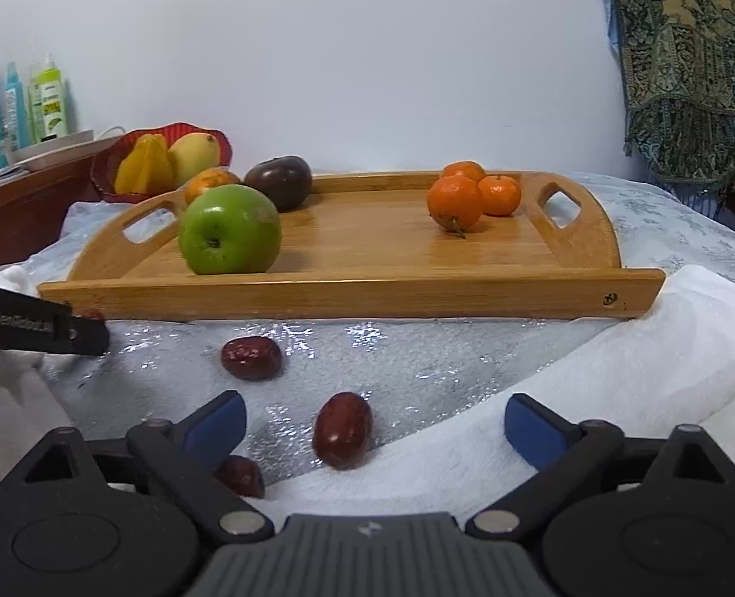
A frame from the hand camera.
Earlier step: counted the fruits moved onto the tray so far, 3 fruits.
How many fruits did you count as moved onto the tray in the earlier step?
3 fruits
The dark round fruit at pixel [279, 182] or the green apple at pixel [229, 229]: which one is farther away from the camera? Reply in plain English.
Out of the dark round fruit at pixel [279, 182] and the green apple at pixel [229, 229], the one further from the camera is the dark round fruit.
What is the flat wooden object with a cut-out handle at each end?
A serving tray
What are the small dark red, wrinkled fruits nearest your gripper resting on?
A shiny, clear plastic-like covering and white cloth
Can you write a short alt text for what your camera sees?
A robot gripper faces a wooden tray of assorted fruit, with dark red date-like fruits lying in front of it.
